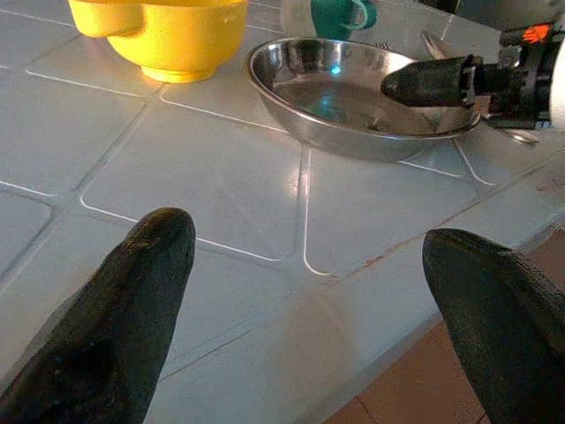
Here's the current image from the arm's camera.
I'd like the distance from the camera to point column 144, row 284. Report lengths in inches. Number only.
2.6
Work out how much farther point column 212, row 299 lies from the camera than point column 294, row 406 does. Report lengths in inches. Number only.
1.0
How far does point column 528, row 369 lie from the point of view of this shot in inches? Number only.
2.4
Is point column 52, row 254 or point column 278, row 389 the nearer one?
point column 278, row 389
